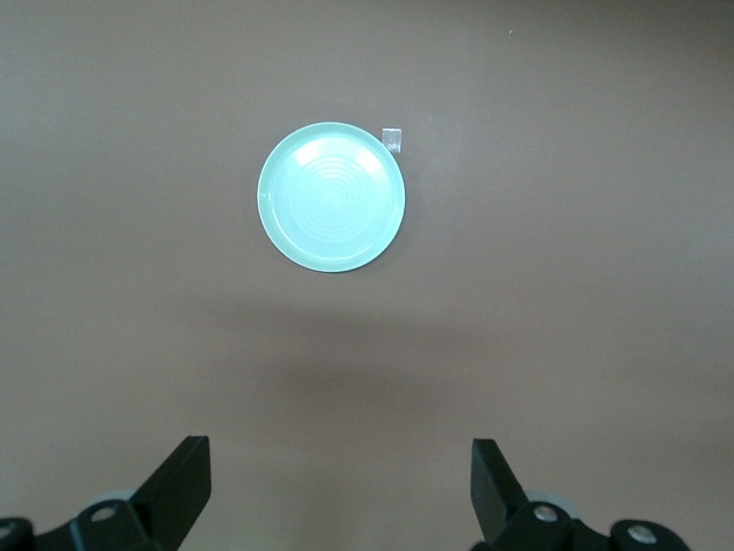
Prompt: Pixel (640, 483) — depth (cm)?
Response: 61.5 cm

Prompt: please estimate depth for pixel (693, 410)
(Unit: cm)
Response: 59.8 cm

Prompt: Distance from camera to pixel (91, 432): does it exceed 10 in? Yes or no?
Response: yes

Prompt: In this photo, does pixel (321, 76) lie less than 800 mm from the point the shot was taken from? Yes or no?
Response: yes

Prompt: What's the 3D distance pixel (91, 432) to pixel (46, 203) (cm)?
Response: 31.7 cm

